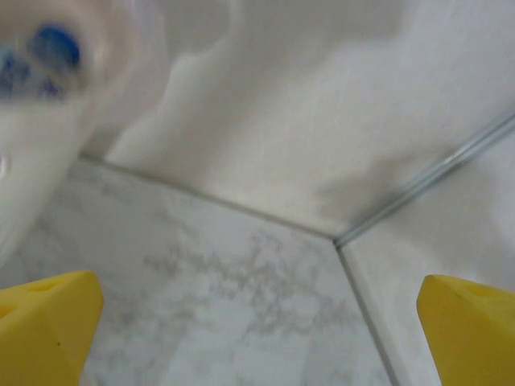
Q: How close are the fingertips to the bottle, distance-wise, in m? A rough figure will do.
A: 0.24
